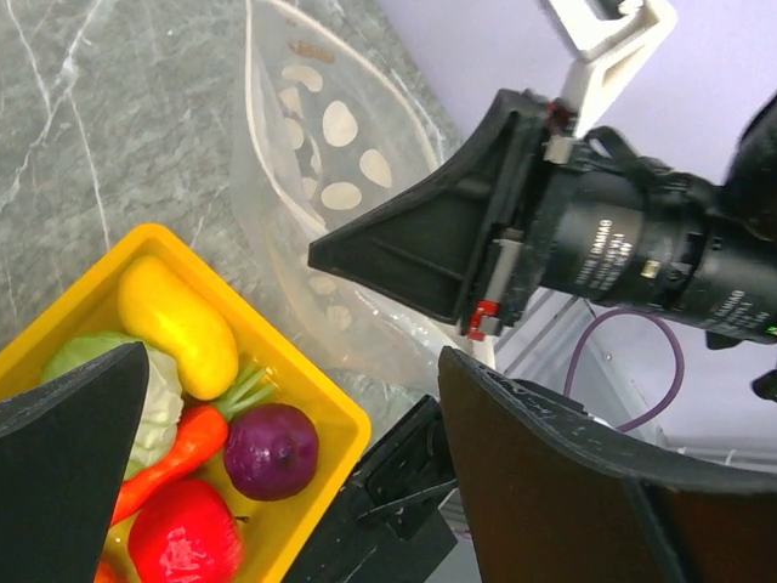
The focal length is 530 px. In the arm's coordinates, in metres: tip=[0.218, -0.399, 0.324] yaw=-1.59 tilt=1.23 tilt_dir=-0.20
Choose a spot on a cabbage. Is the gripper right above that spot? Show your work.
Cabbage: pixel (152, 452)
Spot straight below the gripper: (126, 416)
Gap right in the picture ~ 0.009 m
Gap up in the picture ~ -0.027 m
Picture right, in the arm's axes = (cos(yaw), sin(yaw)) = (cos(-1.59), sin(-1.59)) = (-0.019, -1.000)
Picture up, in the arm's axes = (-sin(yaw), cos(yaw)) = (1.000, -0.019)
Move = gap right * picture right + gap up * picture up = 0.009 * (-0.019, -1.000) + (-0.027) * (1.000, -0.019) = (-0.027, -0.008) m
New position = tip + move = (0.218, -0.399) + (-0.027, -0.008) = (0.191, -0.407) m
Length of the move = sqrt((-0.027)**2 + (-0.008)**2) = 0.028 m
Lined up (within 0.02 m)? 0.028 >= 0.02, so no
